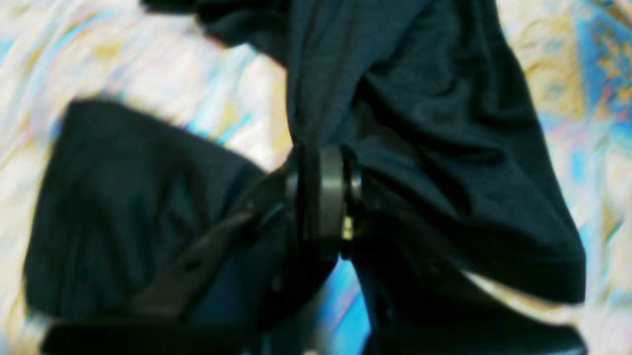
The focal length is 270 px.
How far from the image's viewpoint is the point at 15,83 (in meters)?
0.122

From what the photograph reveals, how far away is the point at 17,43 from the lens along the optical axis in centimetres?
12.3

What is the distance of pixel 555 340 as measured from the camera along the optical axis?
0.126ft

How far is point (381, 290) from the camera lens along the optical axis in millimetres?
76
